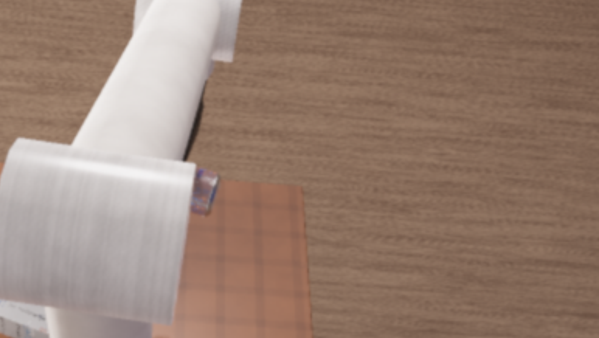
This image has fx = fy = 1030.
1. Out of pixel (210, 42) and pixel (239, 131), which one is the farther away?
Pixel (239, 131) lies farther out.
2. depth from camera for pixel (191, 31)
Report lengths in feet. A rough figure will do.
Roughly 3 feet.
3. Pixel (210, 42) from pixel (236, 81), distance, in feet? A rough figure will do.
About 7 feet, straight-line.
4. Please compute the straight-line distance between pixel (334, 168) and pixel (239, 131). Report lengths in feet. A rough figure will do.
My estimate is 1 foot.
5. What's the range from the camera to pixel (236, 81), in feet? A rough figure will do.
10 feet.
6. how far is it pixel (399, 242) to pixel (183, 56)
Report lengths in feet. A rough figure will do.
Roughly 6 feet.
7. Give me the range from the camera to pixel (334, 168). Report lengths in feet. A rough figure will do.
Looks like 9 feet.
